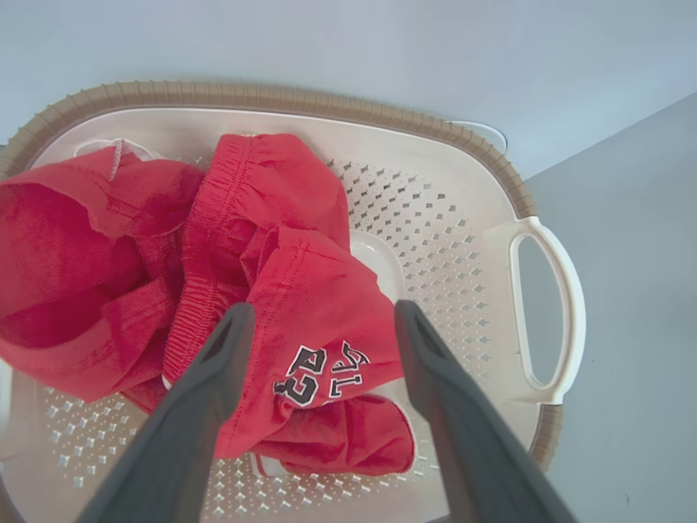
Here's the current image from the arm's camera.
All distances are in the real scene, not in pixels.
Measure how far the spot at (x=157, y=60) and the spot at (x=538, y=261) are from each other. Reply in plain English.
The vector from the spot at (x=157, y=60) to the spot at (x=538, y=261) has a length of 43.6 centimetres.
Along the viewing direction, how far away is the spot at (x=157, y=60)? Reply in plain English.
The spot at (x=157, y=60) has a depth from the camera of 16.5 centimetres.
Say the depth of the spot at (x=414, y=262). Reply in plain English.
The z-distance from the camera to the spot at (x=414, y=262) is 27.2 centimetres.
